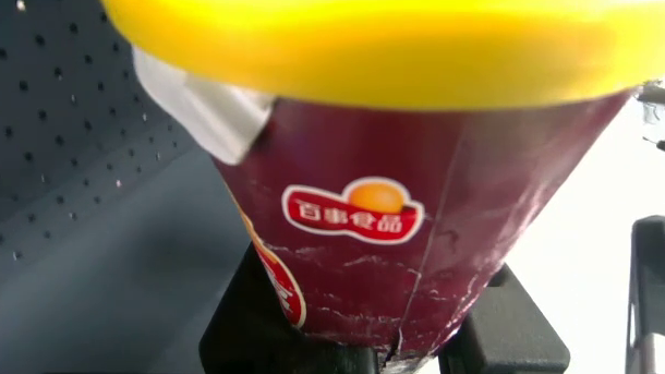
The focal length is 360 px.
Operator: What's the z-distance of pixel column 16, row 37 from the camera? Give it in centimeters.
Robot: around 23.1 cm
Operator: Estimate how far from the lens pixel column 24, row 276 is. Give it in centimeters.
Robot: around 29.1 cm
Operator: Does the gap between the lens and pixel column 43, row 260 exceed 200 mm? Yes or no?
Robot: yes
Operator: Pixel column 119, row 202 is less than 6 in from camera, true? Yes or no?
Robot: no
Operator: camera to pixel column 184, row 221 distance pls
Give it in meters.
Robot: around 0.346 m
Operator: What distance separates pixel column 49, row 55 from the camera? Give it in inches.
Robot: around 9.9 in
